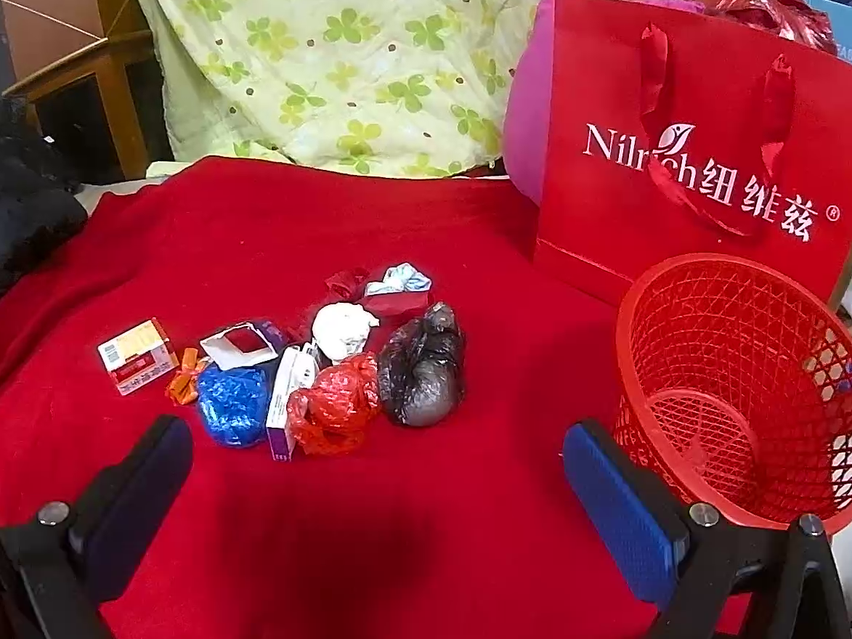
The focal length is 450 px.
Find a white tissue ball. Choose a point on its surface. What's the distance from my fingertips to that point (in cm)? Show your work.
Where the fingertips would meet: at (378, 409), depth ≈ 12.9 cm
White tissue ball: at (340, 330), depth ≈ 41.7 cm
Ahead = object depth − fingertip depth = 41.7 − 12.9 = 28.8 cm
Right of the fingertips ≈ -3.3 cm
Down from the fingertips ≈ 0.5 cm
Distance = √(ahead² + right² + down²) = √(28.8² + (-3.3)² + 0.5²) = 29.0 cm
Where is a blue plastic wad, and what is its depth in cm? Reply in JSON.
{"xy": [232, 401], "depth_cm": 35.5}
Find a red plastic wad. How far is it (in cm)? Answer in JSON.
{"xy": [333, 401], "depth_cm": 34.4}
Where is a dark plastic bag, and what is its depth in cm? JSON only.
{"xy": [426, 363], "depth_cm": 35.8}
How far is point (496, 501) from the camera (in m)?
0.293
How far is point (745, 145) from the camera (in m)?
0.286
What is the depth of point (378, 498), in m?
0.308
